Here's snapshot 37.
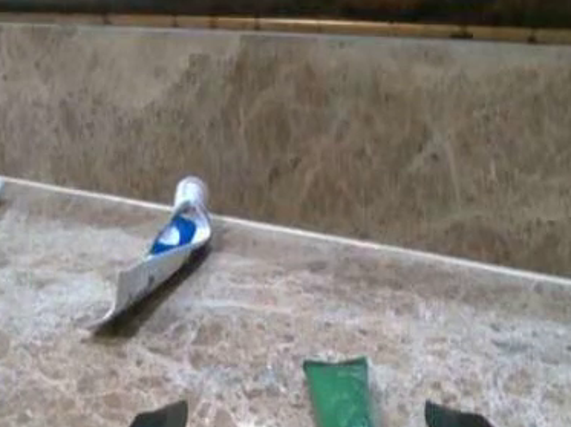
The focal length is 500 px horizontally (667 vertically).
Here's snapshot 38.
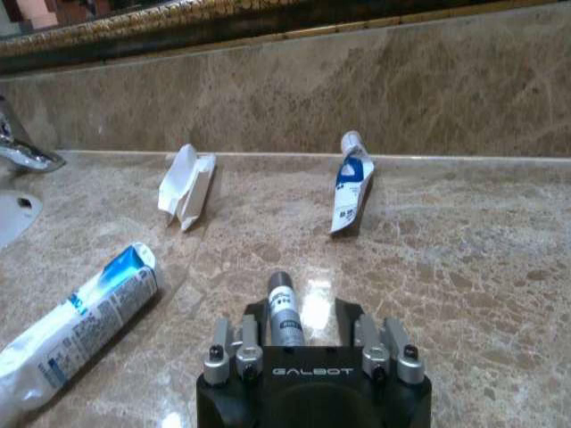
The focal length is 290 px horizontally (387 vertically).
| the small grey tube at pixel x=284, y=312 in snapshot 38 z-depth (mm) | 209 |
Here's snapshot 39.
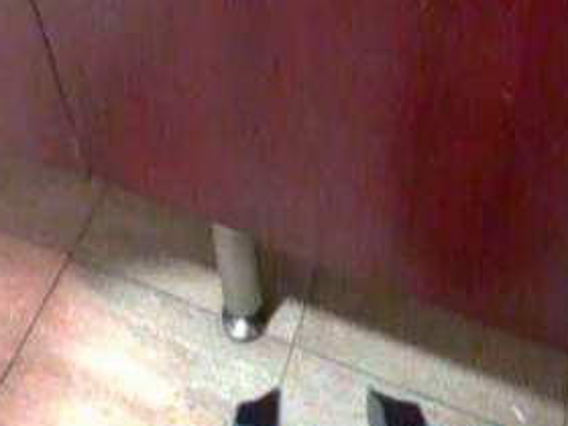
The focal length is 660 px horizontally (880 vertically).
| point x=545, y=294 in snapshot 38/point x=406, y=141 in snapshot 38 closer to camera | point x=545, y=294 in snapshot 38 |
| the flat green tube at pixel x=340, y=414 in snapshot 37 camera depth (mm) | 248 |
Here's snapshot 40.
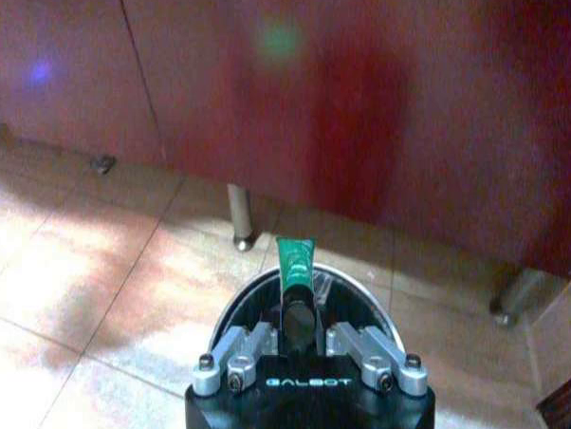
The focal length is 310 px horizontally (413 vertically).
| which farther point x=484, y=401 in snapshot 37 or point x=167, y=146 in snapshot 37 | point x=167, y=146 in snapshot 37 |
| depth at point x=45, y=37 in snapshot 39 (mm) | 563 |
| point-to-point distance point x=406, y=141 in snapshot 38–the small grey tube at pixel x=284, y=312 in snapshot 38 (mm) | 269 |
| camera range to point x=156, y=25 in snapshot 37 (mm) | 430 |
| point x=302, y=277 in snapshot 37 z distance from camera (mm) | 372 |
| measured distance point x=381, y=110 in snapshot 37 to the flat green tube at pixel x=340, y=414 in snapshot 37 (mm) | 190 |
